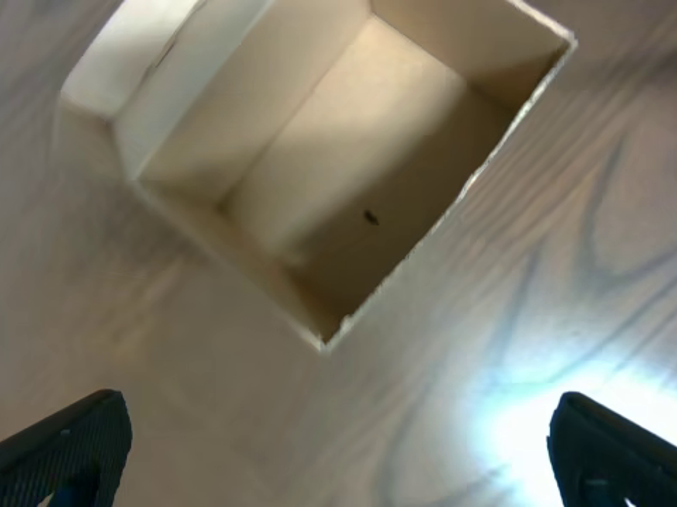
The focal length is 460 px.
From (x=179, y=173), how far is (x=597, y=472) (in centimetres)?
25.5

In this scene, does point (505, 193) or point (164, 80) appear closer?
point (505, 193)

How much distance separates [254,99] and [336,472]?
25.4 cm

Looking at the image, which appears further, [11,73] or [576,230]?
[11,73]

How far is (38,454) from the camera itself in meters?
0.068

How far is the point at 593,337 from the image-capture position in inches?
11.52

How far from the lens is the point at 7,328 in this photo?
1.202 ft

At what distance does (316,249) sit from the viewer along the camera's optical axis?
32.7cm

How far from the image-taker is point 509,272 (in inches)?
11.97

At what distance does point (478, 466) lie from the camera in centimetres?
29.9

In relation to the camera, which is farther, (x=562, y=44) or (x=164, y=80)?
(x=164, y=80)

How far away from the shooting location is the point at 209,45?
0.821 feet

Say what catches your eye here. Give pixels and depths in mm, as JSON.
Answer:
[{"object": "container", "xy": [332, 141], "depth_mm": 330}]

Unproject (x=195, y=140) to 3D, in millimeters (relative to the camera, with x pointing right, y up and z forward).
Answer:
(-84, 66, 266)

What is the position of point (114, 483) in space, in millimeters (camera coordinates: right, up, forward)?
(-45, -47, 92)

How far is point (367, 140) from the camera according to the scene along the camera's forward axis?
0.326 meters

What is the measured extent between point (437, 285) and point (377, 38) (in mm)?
181

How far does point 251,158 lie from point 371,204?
0.094 meters
